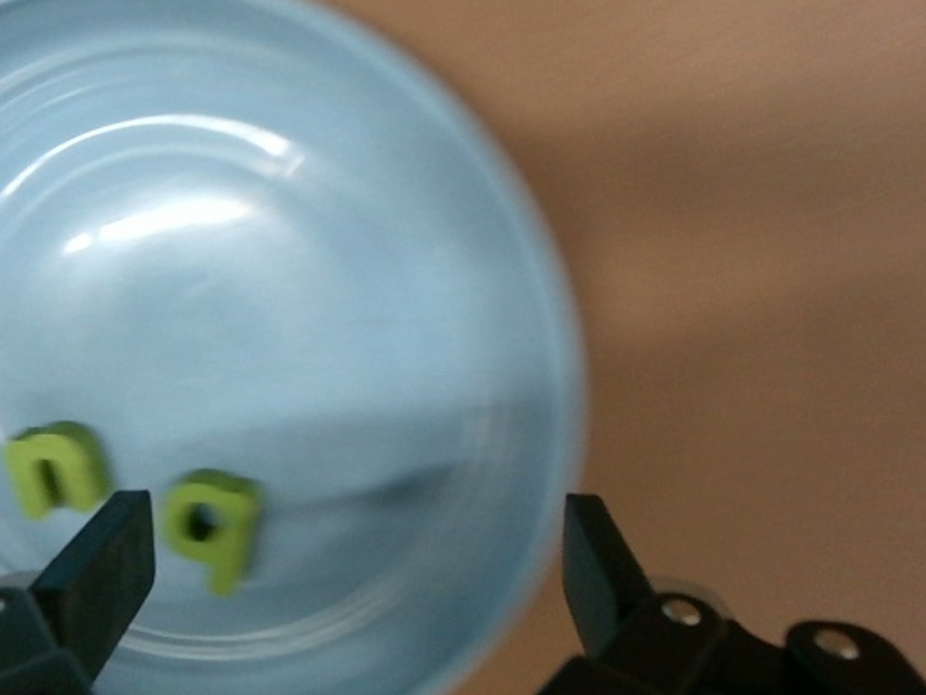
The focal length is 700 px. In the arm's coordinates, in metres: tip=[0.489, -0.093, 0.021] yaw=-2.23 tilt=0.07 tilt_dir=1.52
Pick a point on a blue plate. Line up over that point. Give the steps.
Blue plate: at (156, 207)
Spot straight below the gripper: (367, 492)
Offset right in the image ≈ -0.052 m
Offset up in the image ≈ 0.076 m
Image right, in the arm's axes = (cos(yaw), sin(yaw)) = (cos(-2.23), sin(-2.23)) = (-0.612, -0.790)
Image up, in the arm's axes = (-sin(yaw), cos(yaw)) = (0.790, -0.612)
Move = offset right × image right + offset up × image up = -0.052 × (-0.612, -0.790) + 0.076 × (0.790, -0.612) = (0.092, -0.005) m
New position = tip + move = (0.489, -0.093) + (0.092, -0.005) = (0.581, -0.098) m
Length of the move = √(0.092² + (-0.005)²) = 0.092 m
Lined up before the move (within 0.02 m)? 0.092 ≥ 0.02, so no
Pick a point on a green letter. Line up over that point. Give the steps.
Green letter: at (56, 464)
Spot straight below the gripper: (367, 492)
Offset right in the image ≈ -0.081 m
Offset up in the image ≈ 0.010 m
Image right, in the arm's axes = (cos(yaw), sin(yaw)) = (cos(-2.23), sin(-2.23)) = (-0.612, -0.790)
Image up, in the arm's axes = (-sin(yaw), cos(yaw)) = (0.790, -0.612)
Move = offset right × image right + offset up × image up = -0.081 × (-0.612, -0.790) + 0.010 × (0.790, -0.612) = (0.057, 0.058) m
New position = tip + move = (0.489, -0.093) + (0.057, 0.058) = (0.546, -0.035) m
Length of the move = √(0.057² + 0.058²) = 0.081 m
Lined up before the move (within 0.02 m)? 0.081 ≥ 0.02, so no
